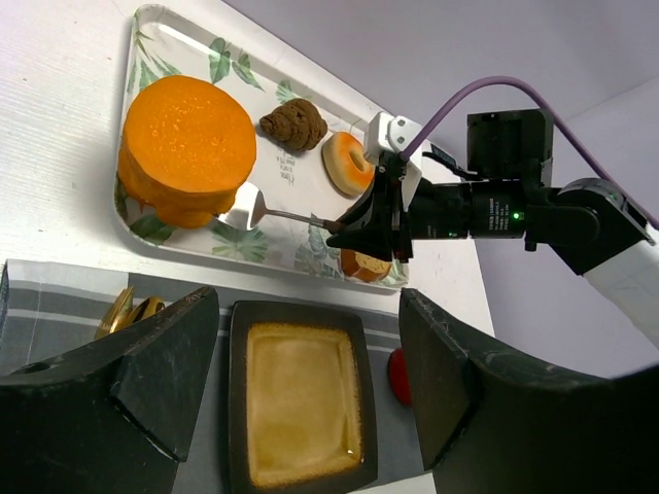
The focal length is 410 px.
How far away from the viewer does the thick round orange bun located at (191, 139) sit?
Approx. 32.3 cm
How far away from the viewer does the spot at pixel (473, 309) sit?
Approx. 79.3 cm
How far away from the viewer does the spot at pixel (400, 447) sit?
Approx. 52.6 cm
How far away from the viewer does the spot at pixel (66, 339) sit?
Approx. 31.2 cm
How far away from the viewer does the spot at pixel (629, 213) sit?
Approx. 33.1 cm
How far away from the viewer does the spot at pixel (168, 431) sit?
Approx. 10.0 cm
